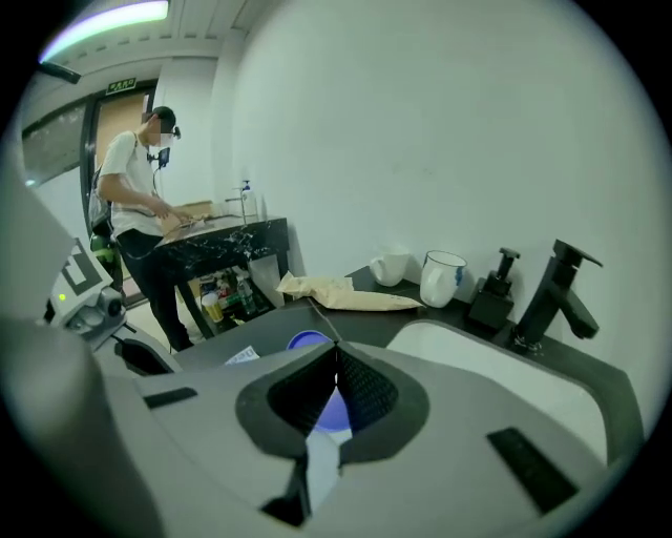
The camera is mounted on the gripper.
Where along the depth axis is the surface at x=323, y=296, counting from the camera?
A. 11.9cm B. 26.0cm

B

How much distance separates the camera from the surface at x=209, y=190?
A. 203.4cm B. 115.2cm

B

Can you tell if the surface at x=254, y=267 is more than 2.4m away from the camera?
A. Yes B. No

B

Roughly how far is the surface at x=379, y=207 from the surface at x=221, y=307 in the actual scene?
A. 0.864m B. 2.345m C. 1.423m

A

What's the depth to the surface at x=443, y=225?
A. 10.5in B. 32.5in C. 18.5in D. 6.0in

A

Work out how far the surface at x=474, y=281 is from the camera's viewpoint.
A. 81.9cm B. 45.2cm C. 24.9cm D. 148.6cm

C

